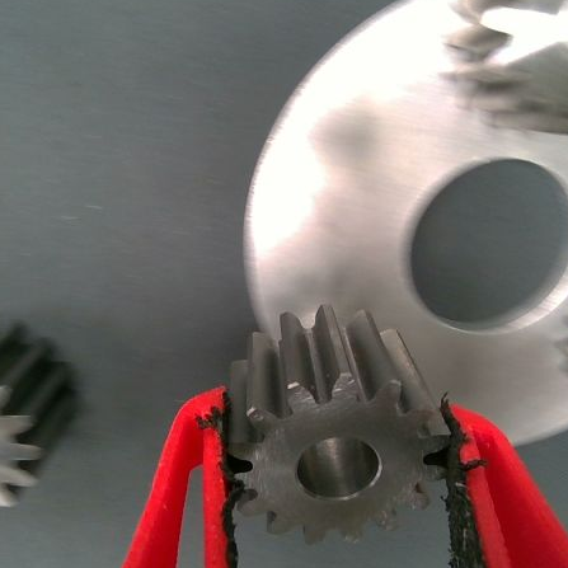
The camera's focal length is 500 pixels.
Q: Write the position of the larger gear relative to the camera as x, y, z, in centimeters, using the axes x right, y up, z forward.
A: (0.9, -2.2, 8.3)
